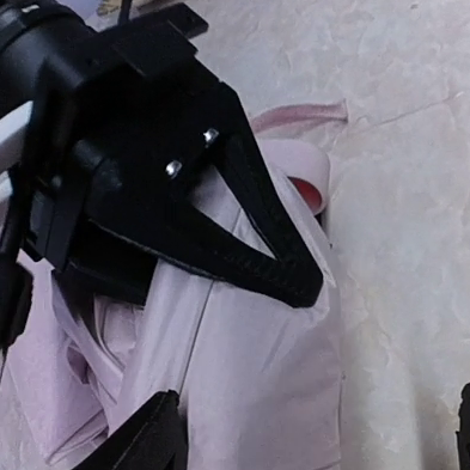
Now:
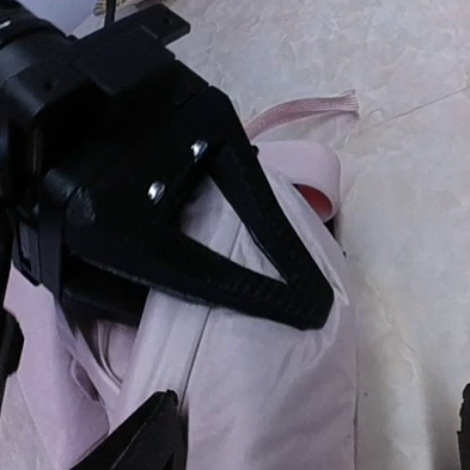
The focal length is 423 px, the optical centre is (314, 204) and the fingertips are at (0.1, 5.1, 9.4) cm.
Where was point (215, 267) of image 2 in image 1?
[221, 242]
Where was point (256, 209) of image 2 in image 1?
[257, 196]
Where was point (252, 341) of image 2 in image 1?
[251, 314]
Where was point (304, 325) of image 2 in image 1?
[296, 303]
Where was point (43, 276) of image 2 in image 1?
[48, 249]
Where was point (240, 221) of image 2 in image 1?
[240, 207]
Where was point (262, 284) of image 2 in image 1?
[261, 261]
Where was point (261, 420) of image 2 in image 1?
[256, 391]
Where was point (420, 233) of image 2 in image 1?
[399, 230]
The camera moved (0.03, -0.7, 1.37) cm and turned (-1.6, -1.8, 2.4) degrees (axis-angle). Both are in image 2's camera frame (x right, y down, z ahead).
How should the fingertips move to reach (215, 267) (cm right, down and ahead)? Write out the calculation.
Match in image 1: (221, 242)
Lens distortion: small
Without the rotation = (221, 242) rotated by (1.6, 1.8, -2.4) degrees = (236, 233)
Disparity in y = 233 − 267 = -34 px
Pixels from centre = 233 − 204 = 29 px
Depth = (focal length × move down − pixels from centre × move ahead) ÷ disparity = (423 × (-0.7) − 29 × 1.37) ÷ (-34) = (-296.1 − 39.73) ÷ (-34) = -335.83 ÷ (-34) = 9.9 cm
Right of the camera = (x − centre x) × depth ÷ focal length = (215 − 314) × 9.9 ÷ 423 = -2.3 cm
Down from the camera = (y − centre y) × depth ÷ focal length = (267 − 204) × 9.9 ÷ 423 = 1.5 cm
Offset = (right, down, depth) − fingertips = (-2.3, 1.5, 9.9) − (0.1, 5.1, 9.4) = (-2.4, -3.6, 0.5) cm
If I closed now, would that point be between the fingertips? no
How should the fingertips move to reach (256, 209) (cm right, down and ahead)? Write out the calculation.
Match in image 1: (257, 196)
Lens distortion: small
Without the rotation = (257, 196) rotated by (1.6, 1.8, -2.4) degrees = (270, 186)
Disparity in y = 186 − 209 = -23 px
Pixels from centre = 186 − 204 = -18 px
Depth = (focal length × move down − pixels from centre × move ahead) ÷ disparity = (423 × (-0.7) − (-18) × 1.37) ÷ (-23) = (-296.1 − (-24.66)) ÷ (-23) = -271.44 ÷ (-23) = 11.8 cm
Right of the camera = (x − centre x) × depth ÷ focal length = (256 − 314) × 11.8 ÷ 423 = -1.6 cm
Down from the camera = (y − centre y) × depth ÷ focal length = (209 − 204) × 11.8 ÷ 423 = 0.1 cm
Offset = (right, down, depth) − fingertips = (-1.6, 0.1, 11.8) − (0.1, 5.1, 9.4) = (-1.7, -5.0, 2.4) cm
If I closed now, would that point be between the fingertips? no
